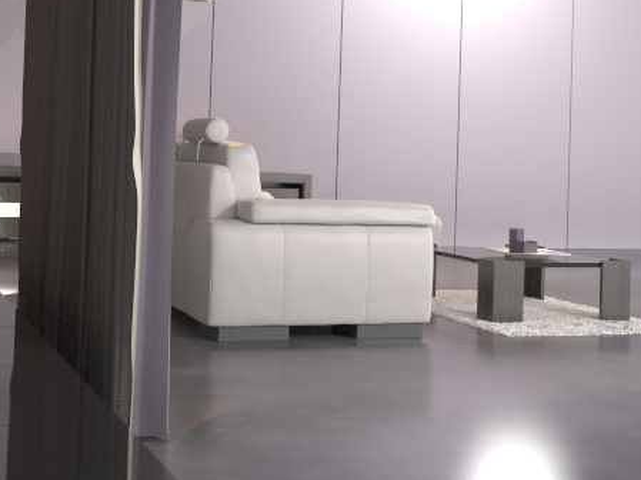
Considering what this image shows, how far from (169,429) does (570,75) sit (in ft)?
24.2

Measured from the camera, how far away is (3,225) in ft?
27.0

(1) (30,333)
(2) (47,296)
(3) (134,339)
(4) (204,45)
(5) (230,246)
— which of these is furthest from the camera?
(4) (204,45)

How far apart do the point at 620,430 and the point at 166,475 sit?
2085 mm

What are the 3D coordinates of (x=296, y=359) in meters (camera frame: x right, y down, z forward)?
(-0.09, 0.42, 4.53)

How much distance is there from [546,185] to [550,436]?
682 centimetres

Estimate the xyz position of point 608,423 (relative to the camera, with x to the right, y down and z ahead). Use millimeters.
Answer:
(812, 511, 3636)

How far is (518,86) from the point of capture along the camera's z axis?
9951 mm

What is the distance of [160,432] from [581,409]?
1.32 metres

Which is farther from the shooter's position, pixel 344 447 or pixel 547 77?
pixel 547 77

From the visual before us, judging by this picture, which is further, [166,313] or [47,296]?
[47,296]

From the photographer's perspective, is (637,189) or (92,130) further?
(637,189)

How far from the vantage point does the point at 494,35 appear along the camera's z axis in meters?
9.84

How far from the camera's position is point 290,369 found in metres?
4.33

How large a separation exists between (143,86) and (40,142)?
1.04m

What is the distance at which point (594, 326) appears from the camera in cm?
554

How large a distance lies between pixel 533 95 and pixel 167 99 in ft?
23.7

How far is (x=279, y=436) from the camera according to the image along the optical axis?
3336 mm

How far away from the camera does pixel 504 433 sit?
346 cm

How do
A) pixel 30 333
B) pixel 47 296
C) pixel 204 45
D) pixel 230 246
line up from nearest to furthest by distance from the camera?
pixel 30 333, pixel 47 296, pixel 230 246, pixel 204 45

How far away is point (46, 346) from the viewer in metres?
2.76

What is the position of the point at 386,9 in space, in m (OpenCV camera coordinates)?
(0.50, -1.75, 9.51)

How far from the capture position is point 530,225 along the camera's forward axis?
10074mm
